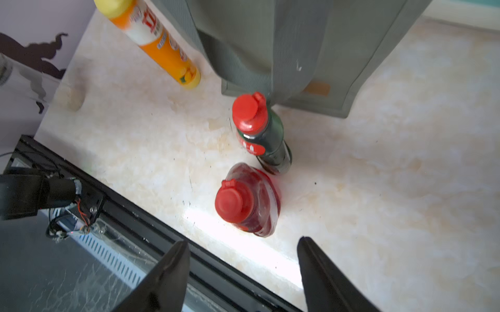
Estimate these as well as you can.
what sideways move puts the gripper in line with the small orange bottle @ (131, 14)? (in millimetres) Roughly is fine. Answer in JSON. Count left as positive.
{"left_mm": 155}
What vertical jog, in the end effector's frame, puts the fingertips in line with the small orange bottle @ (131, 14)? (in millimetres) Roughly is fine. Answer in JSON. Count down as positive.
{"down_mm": -135}
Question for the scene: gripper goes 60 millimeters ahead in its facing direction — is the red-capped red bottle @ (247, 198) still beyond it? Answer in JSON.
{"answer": false}
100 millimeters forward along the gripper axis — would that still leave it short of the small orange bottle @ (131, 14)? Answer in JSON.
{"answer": true}
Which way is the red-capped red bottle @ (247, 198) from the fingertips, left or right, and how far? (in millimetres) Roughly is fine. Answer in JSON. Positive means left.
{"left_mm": -2}
